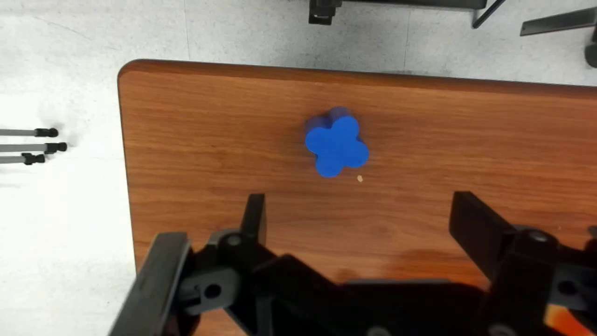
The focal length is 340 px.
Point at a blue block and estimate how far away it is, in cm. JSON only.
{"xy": [337, 146], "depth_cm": 22.5}
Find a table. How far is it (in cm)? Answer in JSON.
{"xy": [210, 139], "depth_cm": 26.7}
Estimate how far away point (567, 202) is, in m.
0.269
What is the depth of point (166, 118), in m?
0.264
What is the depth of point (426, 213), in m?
0.278
